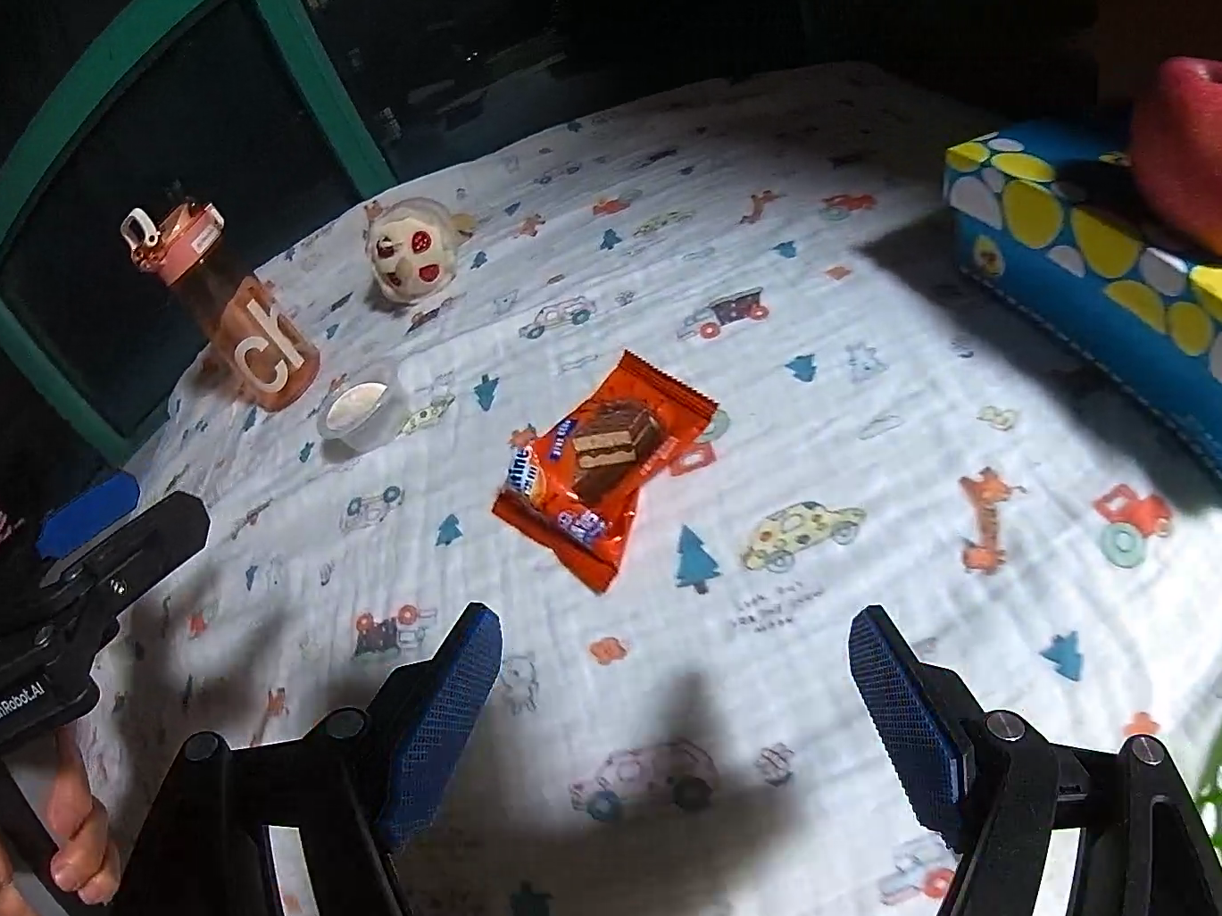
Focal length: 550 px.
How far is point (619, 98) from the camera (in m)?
0.563
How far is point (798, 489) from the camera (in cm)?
23.2
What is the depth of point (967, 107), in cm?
43.2
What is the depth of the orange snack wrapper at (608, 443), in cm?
25.1
